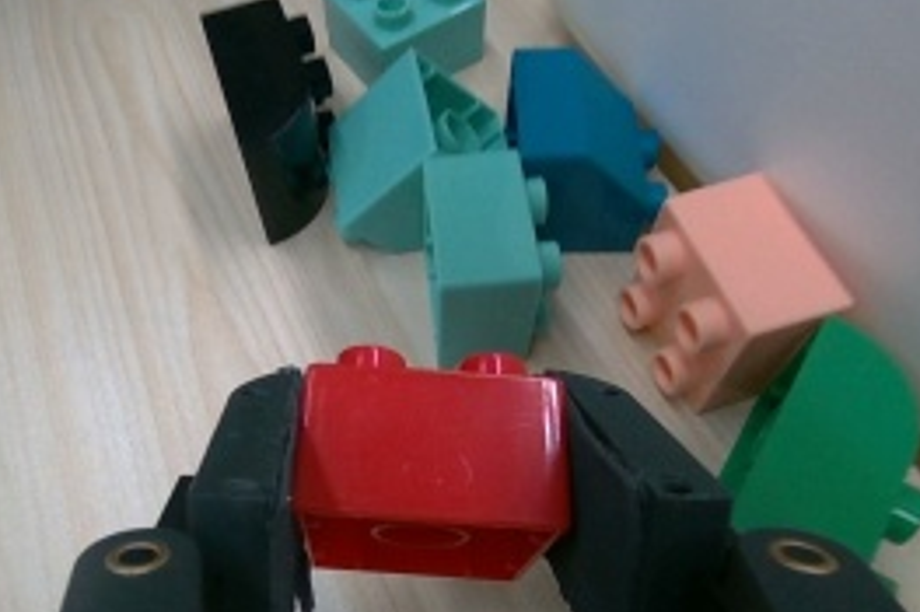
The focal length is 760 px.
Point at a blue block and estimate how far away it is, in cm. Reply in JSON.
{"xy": [585, 145], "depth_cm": 14.9}
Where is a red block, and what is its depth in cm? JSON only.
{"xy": [432, 452], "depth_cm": 9.0}
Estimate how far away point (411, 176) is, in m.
0.157
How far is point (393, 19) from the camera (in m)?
0.186
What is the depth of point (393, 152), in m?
0.160
